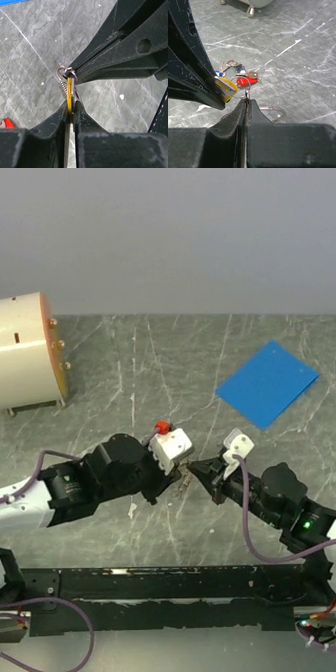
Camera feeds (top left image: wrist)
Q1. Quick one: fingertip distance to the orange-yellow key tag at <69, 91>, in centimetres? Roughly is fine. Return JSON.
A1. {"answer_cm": 4}

